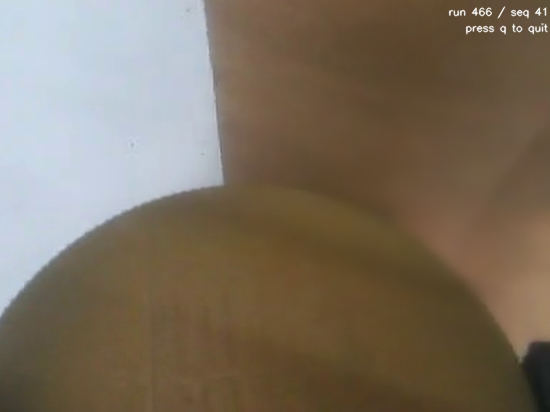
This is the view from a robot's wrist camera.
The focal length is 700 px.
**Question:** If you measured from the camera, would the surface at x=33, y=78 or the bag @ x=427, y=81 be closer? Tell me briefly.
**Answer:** The bag @ x=427, y=81, I think.

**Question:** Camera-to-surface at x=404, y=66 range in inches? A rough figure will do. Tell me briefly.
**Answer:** Its depth is about 5 in.

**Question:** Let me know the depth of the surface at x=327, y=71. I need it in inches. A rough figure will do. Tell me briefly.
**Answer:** It's 5 in away.

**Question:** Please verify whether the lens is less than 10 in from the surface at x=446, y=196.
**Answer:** Yes

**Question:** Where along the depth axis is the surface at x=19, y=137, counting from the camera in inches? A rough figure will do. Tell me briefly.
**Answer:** It's roughly 12 in from the lens.

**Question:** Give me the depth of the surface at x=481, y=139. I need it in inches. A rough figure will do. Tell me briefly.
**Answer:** Maybe 6 in.

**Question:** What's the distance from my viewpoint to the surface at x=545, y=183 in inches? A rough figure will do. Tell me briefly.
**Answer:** Close to 6 in.

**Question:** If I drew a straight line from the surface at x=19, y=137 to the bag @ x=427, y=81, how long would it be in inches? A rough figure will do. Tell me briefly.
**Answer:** It comes to 9 in.

